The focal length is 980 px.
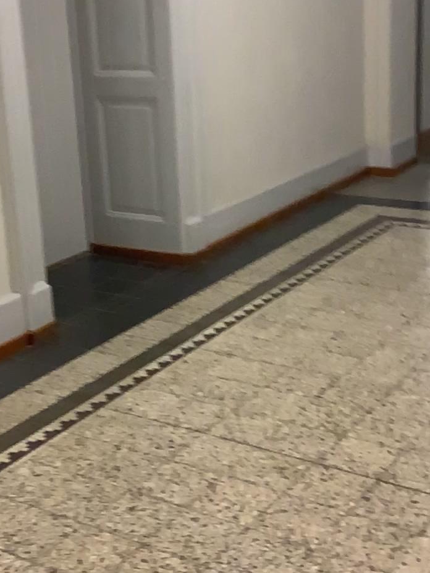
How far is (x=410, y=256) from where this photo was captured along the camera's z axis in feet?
16.0

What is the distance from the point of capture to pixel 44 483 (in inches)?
116

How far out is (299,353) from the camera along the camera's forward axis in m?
3.80

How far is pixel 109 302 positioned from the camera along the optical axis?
14.6 feet

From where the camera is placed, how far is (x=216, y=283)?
462cm

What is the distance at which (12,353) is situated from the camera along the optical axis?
395cm

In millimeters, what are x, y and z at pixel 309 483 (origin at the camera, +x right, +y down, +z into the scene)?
(270, 564, 2888)

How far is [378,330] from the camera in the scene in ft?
13.1

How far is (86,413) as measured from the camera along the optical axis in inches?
133

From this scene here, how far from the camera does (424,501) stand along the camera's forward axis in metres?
2.77

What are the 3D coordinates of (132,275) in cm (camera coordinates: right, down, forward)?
(-41, -6, 485)
